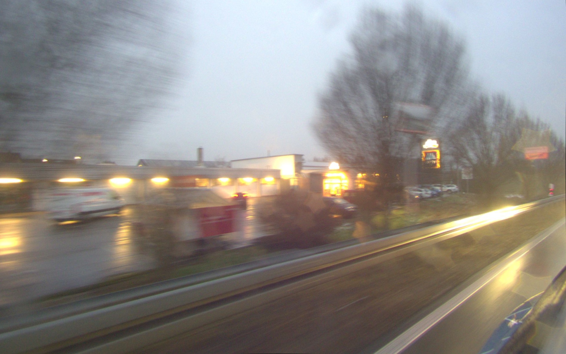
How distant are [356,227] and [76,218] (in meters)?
18.5

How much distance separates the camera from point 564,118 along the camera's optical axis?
1374 cm

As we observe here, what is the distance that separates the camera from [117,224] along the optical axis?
24.9 ft

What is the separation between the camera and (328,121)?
1110cm

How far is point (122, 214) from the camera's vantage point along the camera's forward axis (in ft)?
24.8

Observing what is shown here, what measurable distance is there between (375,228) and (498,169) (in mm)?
8653

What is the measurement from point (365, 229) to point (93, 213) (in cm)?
1897

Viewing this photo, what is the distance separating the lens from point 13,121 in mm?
3788

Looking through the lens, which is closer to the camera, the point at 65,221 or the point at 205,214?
the point at 205,214

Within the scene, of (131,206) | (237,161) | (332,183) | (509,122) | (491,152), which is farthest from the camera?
(237,161)

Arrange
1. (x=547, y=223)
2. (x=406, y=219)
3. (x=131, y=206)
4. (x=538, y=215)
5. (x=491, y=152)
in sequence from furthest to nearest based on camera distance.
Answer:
(x=406, y=219)
(x=491, y=152)
(x=538, y=215)
(x=547, y=223)
(x=131, y=206)

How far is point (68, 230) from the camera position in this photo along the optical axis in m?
19.2

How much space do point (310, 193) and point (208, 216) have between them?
5.11 meters

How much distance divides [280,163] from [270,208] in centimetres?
4712

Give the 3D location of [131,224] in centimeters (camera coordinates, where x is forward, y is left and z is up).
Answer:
(837, 423, -141)

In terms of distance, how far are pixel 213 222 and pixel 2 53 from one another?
9189 millimetres

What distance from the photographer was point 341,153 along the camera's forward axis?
11259 millimetres

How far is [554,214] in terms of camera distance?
41.5ft

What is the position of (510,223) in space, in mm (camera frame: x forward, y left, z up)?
(9875, -7807, -1620)

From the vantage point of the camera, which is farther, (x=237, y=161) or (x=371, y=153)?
(x=237, y=161)

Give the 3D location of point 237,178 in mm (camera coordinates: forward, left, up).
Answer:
(47908, 6877, -798)

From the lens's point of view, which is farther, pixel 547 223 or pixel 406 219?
pixel 406 219

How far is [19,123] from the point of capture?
12.6 feet
